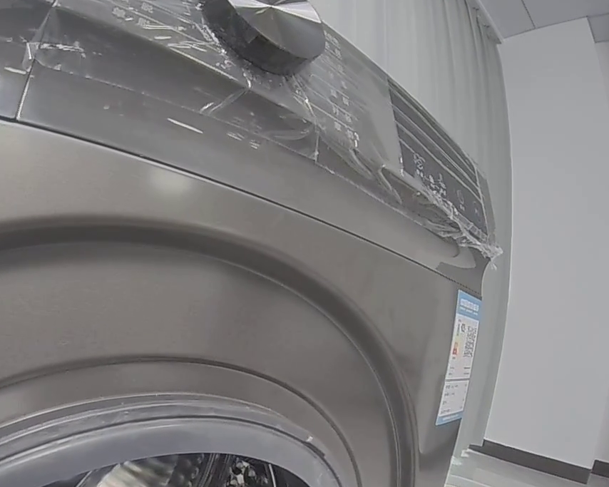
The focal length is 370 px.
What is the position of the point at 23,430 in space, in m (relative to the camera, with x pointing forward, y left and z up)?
(0.089, 0.091, -0.061)

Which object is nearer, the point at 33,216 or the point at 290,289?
the point at 33,216

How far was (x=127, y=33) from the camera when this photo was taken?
10.8 cm

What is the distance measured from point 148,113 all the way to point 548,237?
105.44 inches

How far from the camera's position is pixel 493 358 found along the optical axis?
215.5 centimetres

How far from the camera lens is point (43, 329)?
0.102m

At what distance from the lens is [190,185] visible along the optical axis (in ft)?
0.431

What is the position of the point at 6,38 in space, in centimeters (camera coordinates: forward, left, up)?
(8.5, 8.7, 6.9)

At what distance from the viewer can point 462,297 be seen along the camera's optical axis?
306mm

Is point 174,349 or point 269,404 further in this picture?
point 269,404

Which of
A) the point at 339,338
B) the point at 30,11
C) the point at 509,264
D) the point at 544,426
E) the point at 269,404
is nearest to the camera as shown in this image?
the point at 30,11

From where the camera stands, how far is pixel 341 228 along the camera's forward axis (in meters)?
0.190

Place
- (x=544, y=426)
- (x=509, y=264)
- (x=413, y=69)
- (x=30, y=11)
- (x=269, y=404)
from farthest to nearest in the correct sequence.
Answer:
(x=509, y=264)
(x=544, y=426)
(x=413, y=69)
(x=269, y=404)
(x=30, y=11)

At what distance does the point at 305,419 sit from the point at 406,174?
15.2 centimetres

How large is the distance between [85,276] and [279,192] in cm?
8.7

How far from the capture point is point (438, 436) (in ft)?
0.944

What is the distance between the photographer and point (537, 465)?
1.906 metres

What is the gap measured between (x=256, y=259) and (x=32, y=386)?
4.03 inches

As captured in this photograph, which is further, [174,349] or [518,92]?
[518,92]

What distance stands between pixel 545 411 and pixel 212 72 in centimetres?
262.0

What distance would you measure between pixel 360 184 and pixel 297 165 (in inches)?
1.78

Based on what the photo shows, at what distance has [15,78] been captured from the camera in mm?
88

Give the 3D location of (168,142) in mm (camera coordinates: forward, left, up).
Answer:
(125, 47, 37)
